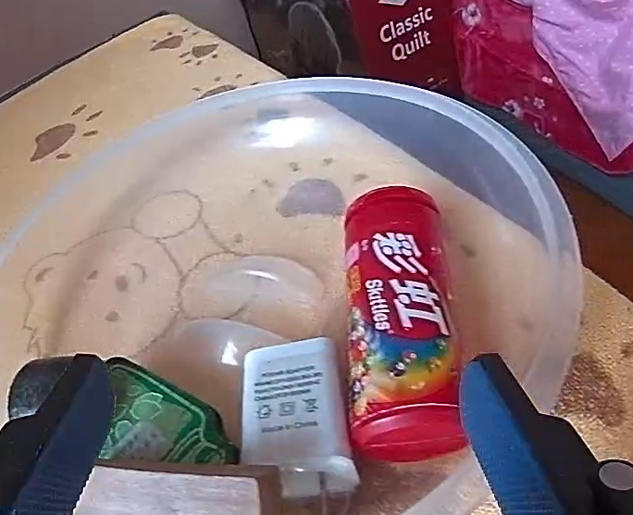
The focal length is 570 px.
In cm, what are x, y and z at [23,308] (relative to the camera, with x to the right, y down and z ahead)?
(-13.6, 2.6, 24.2)

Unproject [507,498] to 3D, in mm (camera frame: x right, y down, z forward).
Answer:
(33, 41, 87)

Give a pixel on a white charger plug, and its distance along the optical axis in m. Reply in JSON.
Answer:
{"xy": [294, 406], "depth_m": 0.153}

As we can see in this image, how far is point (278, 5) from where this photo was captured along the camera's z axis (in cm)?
129.3

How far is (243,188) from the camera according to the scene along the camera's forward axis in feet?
0.88

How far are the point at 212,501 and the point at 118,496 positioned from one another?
0.03 meters

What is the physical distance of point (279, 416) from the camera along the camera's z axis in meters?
0.15

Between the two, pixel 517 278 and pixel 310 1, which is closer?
pixel 517 278

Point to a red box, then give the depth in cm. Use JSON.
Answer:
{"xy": [379, 12], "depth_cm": 113.1}

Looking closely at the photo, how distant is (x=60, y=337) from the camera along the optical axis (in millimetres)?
224

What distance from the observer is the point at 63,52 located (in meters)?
1.37

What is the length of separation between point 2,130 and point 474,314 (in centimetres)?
39.3

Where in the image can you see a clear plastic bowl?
(519, 168)

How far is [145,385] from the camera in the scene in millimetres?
173

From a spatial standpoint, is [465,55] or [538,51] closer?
[538,51]

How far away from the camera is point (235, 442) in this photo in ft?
0.56

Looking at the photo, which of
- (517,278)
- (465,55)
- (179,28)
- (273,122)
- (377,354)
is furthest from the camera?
(465,55)

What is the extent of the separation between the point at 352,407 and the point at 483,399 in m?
0.05

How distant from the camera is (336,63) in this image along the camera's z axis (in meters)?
1.24

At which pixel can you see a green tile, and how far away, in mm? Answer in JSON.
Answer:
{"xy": [161, 413], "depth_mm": 164}

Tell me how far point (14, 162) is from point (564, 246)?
35.0cm
